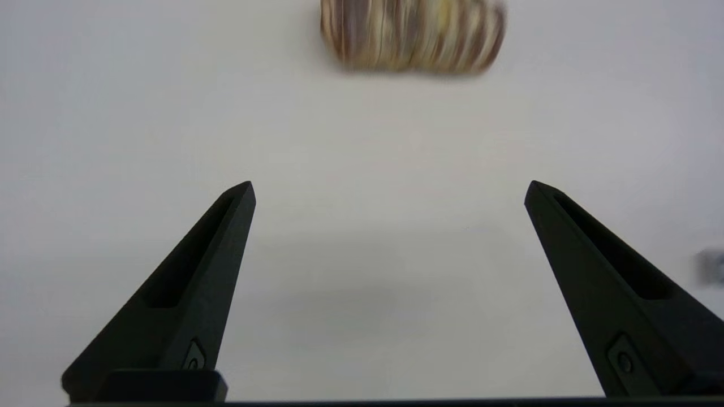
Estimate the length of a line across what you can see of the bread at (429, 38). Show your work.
True size ~ 15.0 cm
Edge pixels: (322, 38), (503, 38)
Size in the image = 503 - 322 = 181 px
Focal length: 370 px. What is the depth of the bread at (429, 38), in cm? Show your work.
Depth = focal length * true size / size in the image = 370 * 15.0 / 181 = 30.7 cm
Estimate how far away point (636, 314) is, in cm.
7.3
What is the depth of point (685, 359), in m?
0.063
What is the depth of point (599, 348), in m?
0.087
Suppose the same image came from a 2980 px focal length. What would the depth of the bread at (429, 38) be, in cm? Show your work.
Depth = focal length * true size / size in the image = 2980 * 15.0 / 181 = 247.0 cm
